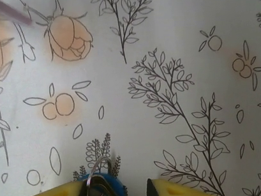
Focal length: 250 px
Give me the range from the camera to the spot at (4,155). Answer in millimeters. 97
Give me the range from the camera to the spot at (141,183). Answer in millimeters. 101
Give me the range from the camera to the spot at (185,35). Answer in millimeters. 99
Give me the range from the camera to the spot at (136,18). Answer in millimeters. 98
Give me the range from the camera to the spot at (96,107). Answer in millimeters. 98
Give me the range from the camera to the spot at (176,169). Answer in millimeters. 101
